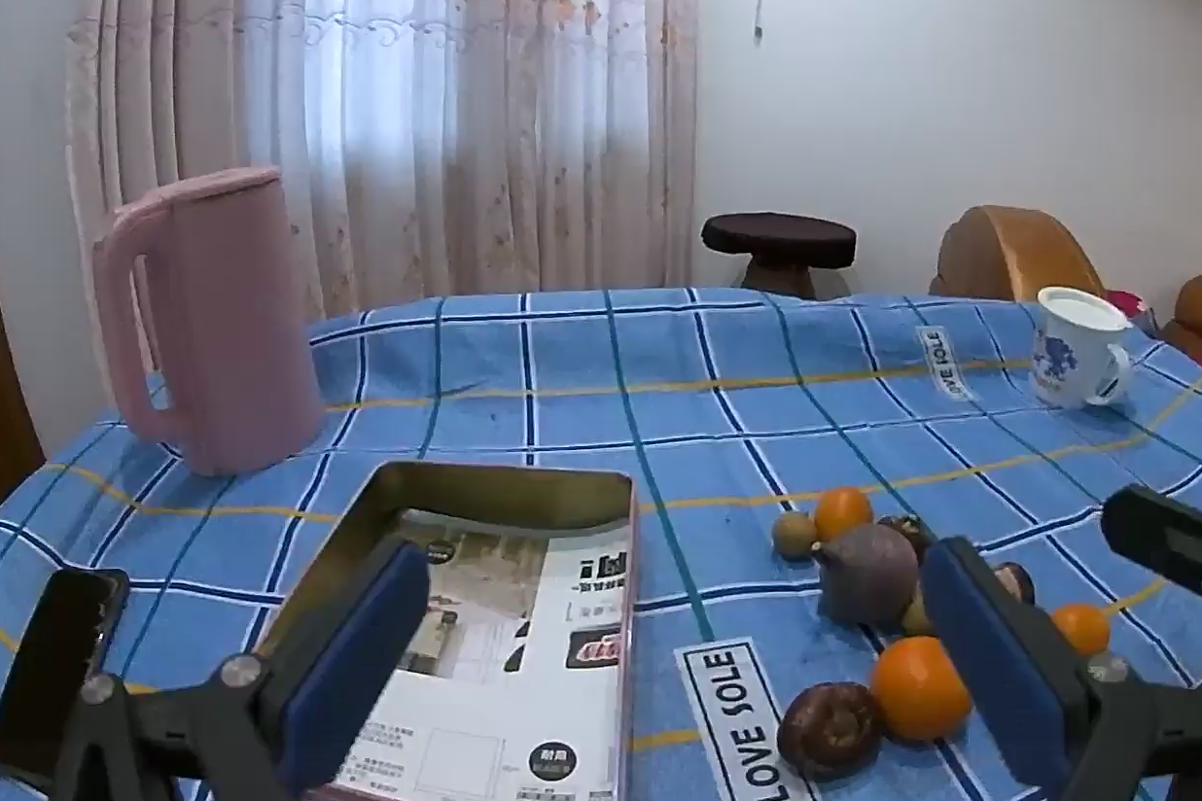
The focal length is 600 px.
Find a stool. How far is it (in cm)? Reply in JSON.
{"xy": [778, 249], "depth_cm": 214.6}
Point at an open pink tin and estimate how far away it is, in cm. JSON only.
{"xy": [496, 643], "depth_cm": 25.2}
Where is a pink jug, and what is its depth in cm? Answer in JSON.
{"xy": [204, 322], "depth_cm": 31.6}
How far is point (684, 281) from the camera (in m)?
2.704
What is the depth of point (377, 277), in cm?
122.1
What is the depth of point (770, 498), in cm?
36.9
